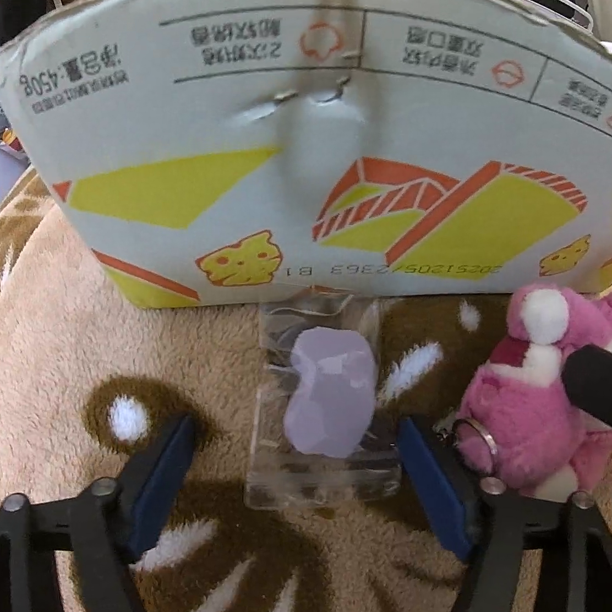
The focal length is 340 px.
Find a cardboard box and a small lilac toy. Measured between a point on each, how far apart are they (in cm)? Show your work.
Cardboard box: pixel (240, 137), depth ≈ 6.4 cm
Small lilac toy: pixel (331, 405), depth ≈ 10.3 cm
Gap across the image ≈ 6.9 cm
Depth gap = 10.3 - 6.4 = 3.9 cm
Straight-line distance = √(gap across the image² + depth gap²) = √(6.9² + 3.9²) = 7.9 cm
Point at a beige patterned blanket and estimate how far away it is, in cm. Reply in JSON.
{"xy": [44, 378], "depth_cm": 12.4}
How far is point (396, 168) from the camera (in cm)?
7.3
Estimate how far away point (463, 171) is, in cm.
7.2
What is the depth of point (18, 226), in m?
0.183
